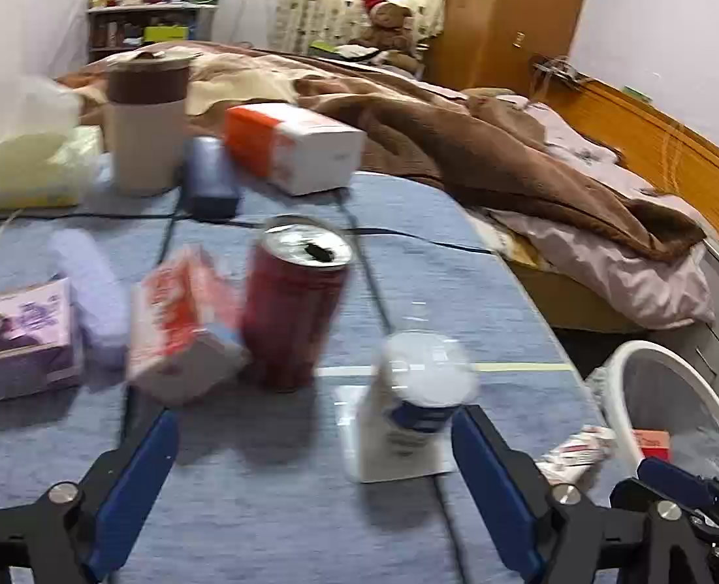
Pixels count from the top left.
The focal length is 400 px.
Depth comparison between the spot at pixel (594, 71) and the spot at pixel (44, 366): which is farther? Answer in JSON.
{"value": "spot at pixel (594, 71)"}

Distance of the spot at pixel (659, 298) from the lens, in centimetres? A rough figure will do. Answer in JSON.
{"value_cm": 73}

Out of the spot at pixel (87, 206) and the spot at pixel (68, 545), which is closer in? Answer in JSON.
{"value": "spot at pixel (68, 545)"}

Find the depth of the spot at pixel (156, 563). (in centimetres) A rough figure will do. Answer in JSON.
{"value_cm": 12}

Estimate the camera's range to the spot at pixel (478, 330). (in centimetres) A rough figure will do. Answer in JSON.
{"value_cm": 30}

